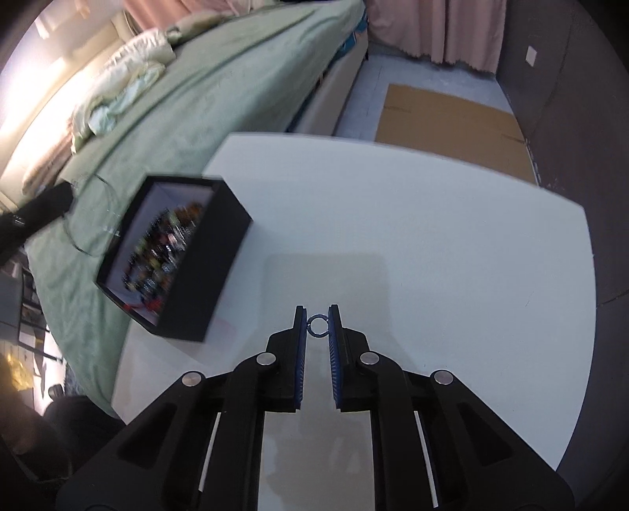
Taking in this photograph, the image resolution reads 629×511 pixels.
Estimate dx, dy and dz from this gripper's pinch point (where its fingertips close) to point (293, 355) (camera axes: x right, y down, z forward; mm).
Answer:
(-9, 1, -48)

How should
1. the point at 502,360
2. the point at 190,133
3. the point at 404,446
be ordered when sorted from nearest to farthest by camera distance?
the point at 404,446
the point at 502,360
the point at 190,133

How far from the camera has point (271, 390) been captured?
0.216ft

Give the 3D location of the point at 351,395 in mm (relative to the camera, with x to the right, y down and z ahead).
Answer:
(11, 46, 67)

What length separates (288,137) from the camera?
24.8cm

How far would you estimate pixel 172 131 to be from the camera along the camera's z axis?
326mm

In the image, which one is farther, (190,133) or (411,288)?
(190,133)

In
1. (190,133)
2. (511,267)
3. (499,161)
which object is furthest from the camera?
(499,161)

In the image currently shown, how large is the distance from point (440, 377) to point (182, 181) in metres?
0.217

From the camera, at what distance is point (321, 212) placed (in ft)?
0.658

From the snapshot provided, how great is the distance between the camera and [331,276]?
17.8 cm

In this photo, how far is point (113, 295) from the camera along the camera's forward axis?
5.73 inches

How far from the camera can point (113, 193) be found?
0.297 m

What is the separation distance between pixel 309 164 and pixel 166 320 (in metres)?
0.184

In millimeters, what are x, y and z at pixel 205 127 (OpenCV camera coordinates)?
(-167, -189, 306)

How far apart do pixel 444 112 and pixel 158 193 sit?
1111 mm

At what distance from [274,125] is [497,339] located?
17.60 inches

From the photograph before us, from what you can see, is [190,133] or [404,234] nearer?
[404,234]

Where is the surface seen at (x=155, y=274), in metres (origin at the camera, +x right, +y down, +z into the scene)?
(-0.131, 0.018, 0.167)

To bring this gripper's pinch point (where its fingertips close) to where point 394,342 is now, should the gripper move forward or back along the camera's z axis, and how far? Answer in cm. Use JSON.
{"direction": "forward", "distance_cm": 2.1}

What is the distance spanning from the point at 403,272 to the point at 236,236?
0.134 meters

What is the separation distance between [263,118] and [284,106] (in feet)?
0.257

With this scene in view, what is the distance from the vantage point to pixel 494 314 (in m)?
0.139

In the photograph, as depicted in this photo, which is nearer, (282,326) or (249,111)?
(282,326)

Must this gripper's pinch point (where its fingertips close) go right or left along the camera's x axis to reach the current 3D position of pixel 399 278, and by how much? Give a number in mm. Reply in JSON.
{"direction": "right", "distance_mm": 59}

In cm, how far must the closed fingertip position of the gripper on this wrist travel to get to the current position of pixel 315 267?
5.9

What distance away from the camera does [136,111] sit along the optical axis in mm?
477
